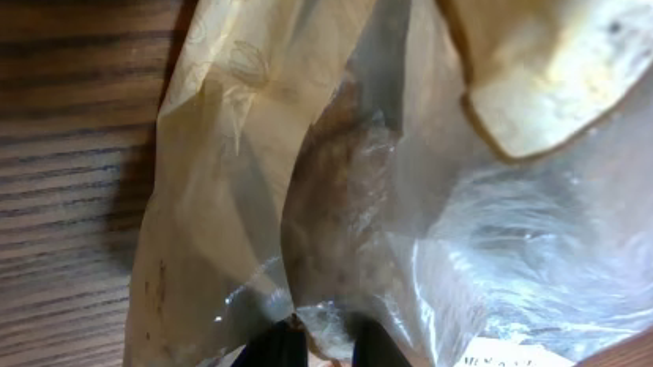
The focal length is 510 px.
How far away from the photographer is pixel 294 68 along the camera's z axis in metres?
0.08

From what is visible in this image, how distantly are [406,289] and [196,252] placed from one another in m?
0.04

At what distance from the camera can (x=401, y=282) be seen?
8.5cm

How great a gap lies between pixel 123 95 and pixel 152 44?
0.033ft

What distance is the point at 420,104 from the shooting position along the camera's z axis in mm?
81

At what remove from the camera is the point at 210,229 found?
0.08 metres

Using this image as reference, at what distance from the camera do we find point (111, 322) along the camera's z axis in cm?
11.7

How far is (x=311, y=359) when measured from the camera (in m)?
0.09

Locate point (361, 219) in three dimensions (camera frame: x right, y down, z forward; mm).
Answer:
(6, 6, 80)

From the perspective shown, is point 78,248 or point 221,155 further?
point 78,248

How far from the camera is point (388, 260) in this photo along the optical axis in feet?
0.27

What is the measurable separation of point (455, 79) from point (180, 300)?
5.6cm

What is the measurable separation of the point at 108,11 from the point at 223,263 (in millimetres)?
42

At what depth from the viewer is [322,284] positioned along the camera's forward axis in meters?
0.08

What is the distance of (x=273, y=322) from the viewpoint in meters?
0.08

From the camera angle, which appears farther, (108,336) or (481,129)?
(108,336)

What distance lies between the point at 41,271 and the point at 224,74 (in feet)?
0.19

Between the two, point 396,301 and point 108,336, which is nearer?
point 396,301

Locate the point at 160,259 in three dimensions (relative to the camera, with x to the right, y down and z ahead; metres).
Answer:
(-0.027, 0.012, 0.085)

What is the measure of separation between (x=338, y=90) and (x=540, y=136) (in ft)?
0.12

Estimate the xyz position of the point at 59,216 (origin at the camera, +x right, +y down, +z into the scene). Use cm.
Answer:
(-5.0, 0.6, 9.5)
